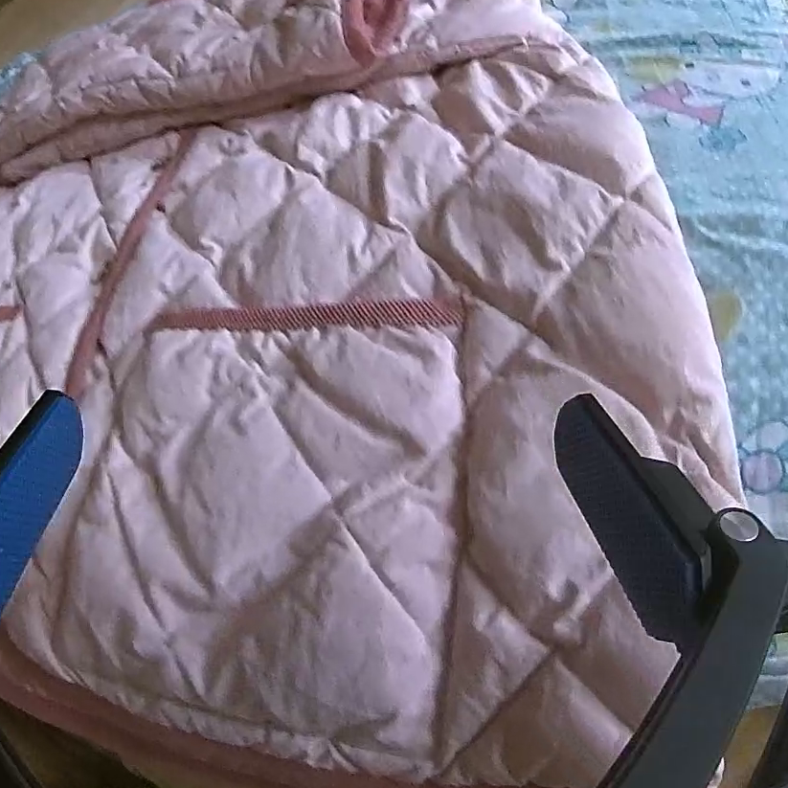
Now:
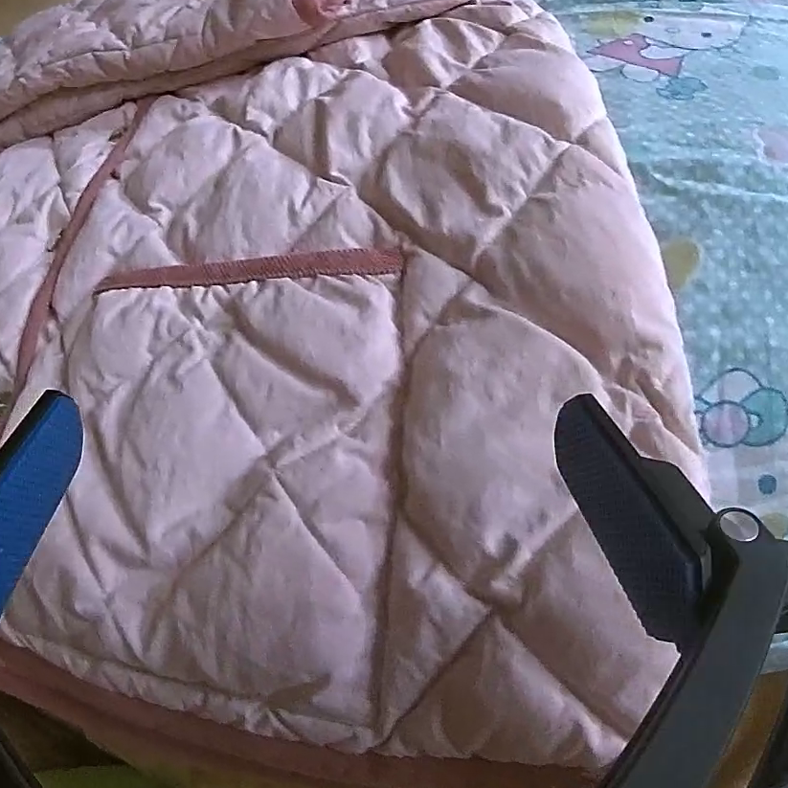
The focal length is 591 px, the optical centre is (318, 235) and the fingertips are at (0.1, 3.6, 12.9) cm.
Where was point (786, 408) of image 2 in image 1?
out of view
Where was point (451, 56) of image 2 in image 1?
[502, 102]
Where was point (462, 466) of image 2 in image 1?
[527, 517]
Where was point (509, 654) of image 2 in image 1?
[567, 690]
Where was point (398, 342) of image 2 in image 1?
[461, 393]
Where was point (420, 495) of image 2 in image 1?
[486, 543]
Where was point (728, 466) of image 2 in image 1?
[764, 511]
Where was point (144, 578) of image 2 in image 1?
[207, 620]
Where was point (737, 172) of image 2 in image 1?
[777, 227]
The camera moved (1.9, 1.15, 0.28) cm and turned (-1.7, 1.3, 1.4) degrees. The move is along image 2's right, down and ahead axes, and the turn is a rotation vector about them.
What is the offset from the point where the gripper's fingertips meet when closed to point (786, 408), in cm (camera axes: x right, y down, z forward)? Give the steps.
Same point in image 1: out of view, so can't triangulate
Depth by eye ≈ 14.3 cm
Right of the camera ≈ 15.5 cm
Down from the camera ≈ 5.7 cm
Offset = (right, down, depth) - fingertips = (15.5, 5.7, 14.3) - (0.1, 3.6, 12.9) = (15.4, 2.1, 1.4) cm
Would closing now pinch that exact spot? no
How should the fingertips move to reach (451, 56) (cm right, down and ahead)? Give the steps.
Same point in image 1: (502, 102)
Lens distortion: too large to triangulate
Depth by eye ≈ 28.7 cm
Right of the camera ≈ 6.8 cm
Down from the camera ≈ -9.2 cm
Offset = (right, down, depth) - fingertips = (6.8, -9.2, 28.7) - (0.1, 3.6, 12.9) = (6.7, -12.8, 15.8) cm
Would closing now pinch that exact spot? no
